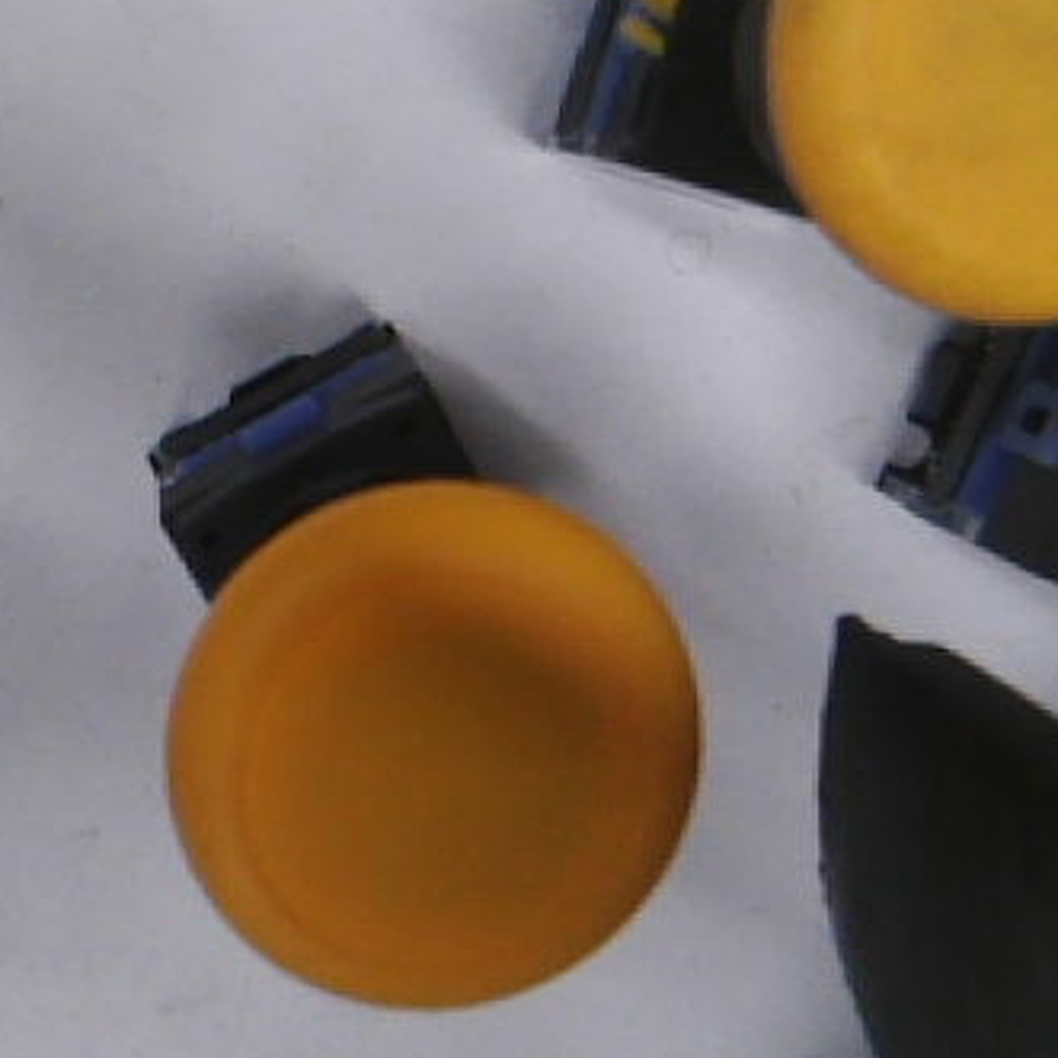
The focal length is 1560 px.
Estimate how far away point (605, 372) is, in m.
0.186
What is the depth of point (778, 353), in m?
0.188
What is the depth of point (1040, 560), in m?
0.158
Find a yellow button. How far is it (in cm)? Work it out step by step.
Position in the image: (436, 720)
Edges: (171, 744), (698, 744)
Size in the image = 698 - 171 = 527 px
Actual size ~ 3.8 cm
Distance from the camera = focal length * actual size / size in the image = 1560 * 3.8 / 527 = 11.2 cm
